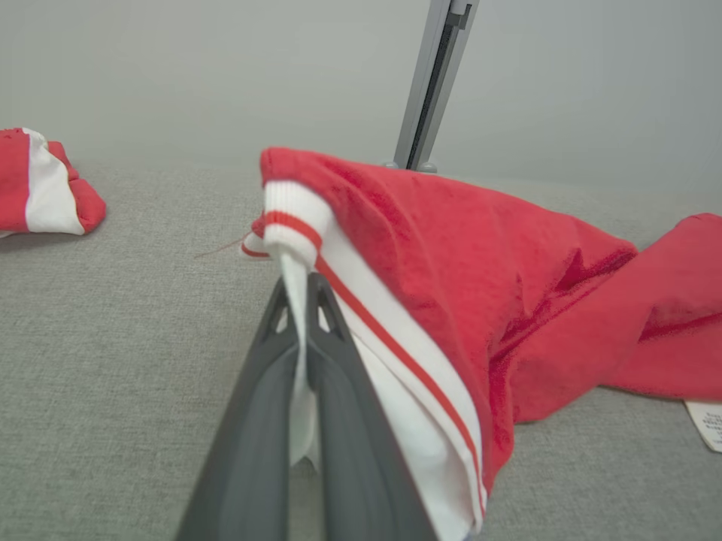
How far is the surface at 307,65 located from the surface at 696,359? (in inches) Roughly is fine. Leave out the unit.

23

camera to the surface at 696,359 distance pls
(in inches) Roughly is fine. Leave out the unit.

9

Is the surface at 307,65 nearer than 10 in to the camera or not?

no

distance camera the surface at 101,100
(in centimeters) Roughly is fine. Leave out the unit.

54

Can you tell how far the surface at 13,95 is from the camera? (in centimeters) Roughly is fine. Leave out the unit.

51

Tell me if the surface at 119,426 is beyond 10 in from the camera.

no

